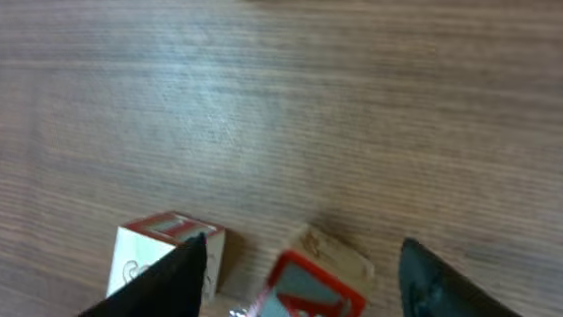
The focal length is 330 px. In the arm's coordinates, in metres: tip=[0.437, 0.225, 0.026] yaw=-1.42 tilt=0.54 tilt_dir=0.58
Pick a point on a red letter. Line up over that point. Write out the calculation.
Red letter: at (310, 287)
Going straight down, the gripper lands at: (312, 240)
Gap right in the picture ≈ 0.001 m
Gap up in the picture ≈ -0.011 m
Picture right, in the arm's axes = (cos(yaw), sin(yaw)) = (cos(-1.42), sin(-1.42)) = (0.150, -0.989)
Picture up, in the arm's axes = (-sin(yaw), cos(yaw)) = (0.989, 0.150)
Move = gap right × picture right + gap up × picture up = 0.001 × (0.150, -0.989) + (-0.011) × (0.989, 0.150) = (-0.011, -0.003) m
New position = tip + move = (0.437, 0.225) + (-0.011, -0.003) = (0.426, 0.222) m
Distance to move = √((-0.011)² + (-0.003)²) = 0.011 m
Already lined up (within 0.02 m)? 0.011 < 0.02, so yes
